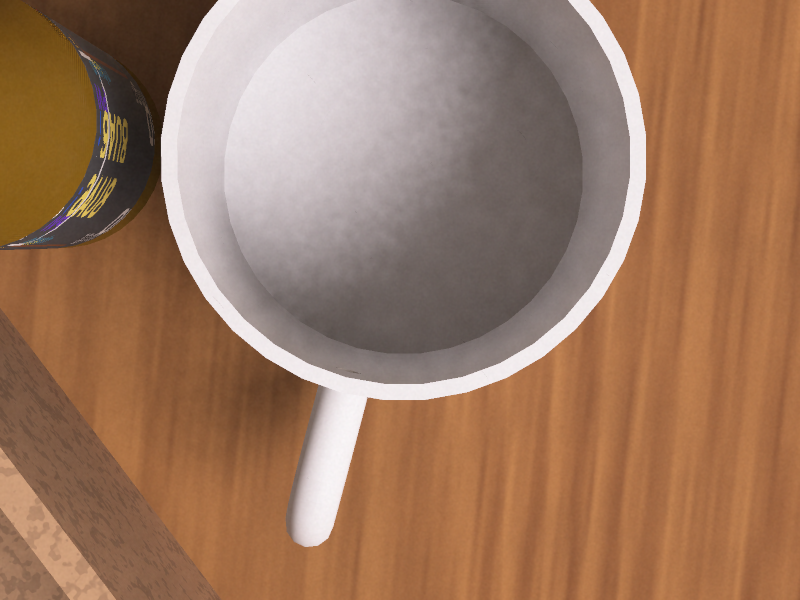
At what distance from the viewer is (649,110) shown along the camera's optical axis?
0.395 m

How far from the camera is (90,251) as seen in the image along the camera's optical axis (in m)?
0.397

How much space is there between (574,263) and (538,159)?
0.135 ft

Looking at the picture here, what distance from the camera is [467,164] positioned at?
1.285 ft

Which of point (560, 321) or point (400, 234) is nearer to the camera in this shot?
point (560, 321)

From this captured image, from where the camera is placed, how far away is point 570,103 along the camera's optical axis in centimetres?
38.7

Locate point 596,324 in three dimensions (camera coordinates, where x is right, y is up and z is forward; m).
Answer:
(0.047, -0.006, 0.397)

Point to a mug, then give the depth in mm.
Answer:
[400,195], 392 mm

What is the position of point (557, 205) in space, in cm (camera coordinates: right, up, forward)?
(3.7, 2.2, 39.2)

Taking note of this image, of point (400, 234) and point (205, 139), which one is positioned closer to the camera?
point (205, 139)

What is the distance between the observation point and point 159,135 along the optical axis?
0.389 m

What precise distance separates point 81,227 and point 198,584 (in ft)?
0.310

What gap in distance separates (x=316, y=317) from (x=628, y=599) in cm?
10.1

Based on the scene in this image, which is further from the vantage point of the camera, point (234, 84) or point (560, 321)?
point (234, 84)

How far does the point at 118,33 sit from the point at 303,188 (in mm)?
58

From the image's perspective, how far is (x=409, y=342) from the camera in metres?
0.393

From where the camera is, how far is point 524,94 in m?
0.391

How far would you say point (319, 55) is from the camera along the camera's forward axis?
15.38 inches
